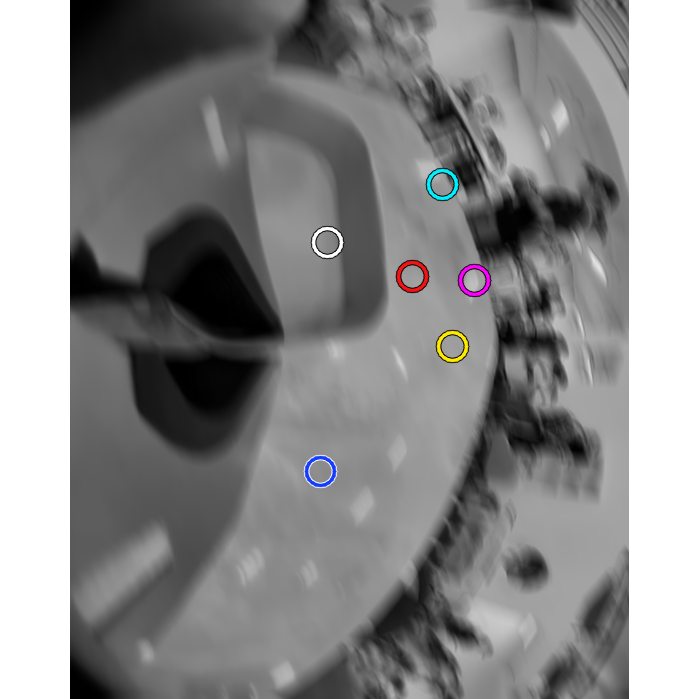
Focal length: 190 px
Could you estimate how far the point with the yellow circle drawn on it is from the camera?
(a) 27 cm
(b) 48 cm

a

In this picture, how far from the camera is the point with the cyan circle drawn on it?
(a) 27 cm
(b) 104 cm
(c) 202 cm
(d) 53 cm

a

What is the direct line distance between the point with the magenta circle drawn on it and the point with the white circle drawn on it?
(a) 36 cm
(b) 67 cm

a

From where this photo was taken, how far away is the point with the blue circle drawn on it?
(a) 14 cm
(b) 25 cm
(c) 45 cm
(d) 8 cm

a

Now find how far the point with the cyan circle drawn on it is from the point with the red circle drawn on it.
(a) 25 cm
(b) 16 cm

a

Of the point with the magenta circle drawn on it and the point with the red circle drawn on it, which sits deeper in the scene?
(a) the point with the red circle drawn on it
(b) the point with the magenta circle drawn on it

b

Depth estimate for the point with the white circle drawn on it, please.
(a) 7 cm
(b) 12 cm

b

